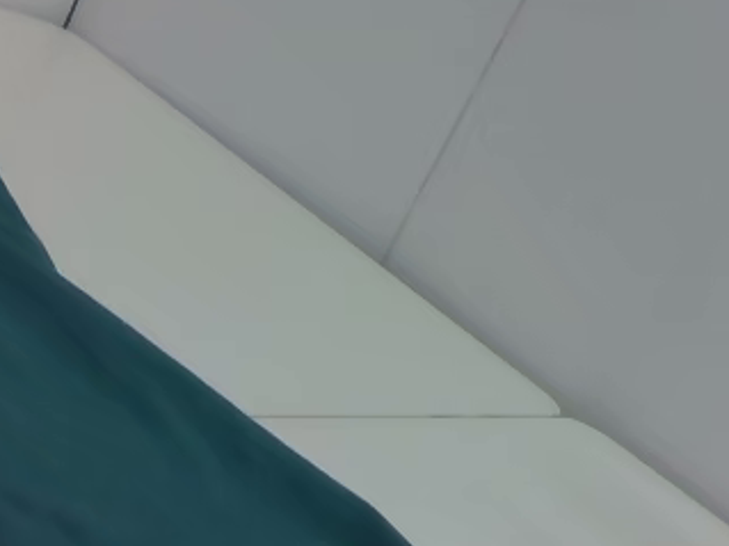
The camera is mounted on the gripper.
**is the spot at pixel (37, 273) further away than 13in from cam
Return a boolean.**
true

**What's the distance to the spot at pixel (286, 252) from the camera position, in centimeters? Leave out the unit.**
93.0

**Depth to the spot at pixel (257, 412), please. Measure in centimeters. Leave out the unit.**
64.7

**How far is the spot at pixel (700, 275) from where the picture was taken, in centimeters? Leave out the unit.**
89.6

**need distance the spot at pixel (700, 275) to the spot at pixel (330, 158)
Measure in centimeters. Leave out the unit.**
31.3

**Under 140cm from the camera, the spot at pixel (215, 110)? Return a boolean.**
true

